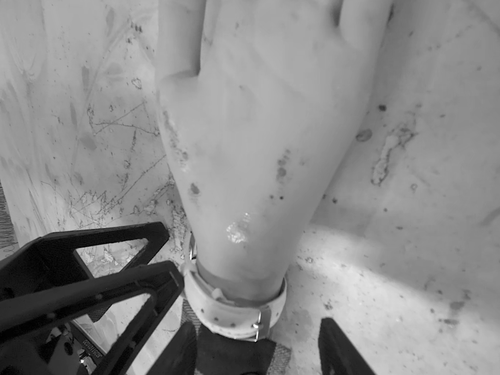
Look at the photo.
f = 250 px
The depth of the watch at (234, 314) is 107 mm.
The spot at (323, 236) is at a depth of 122 mm.
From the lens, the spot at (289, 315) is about 144 mm away.
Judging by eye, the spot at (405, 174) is 97 mm from the camera.
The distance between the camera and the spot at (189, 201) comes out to 101 mm.
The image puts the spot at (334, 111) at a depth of 80 mm.
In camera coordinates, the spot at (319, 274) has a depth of 128 mm.
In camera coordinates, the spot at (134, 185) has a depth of 208 mm.
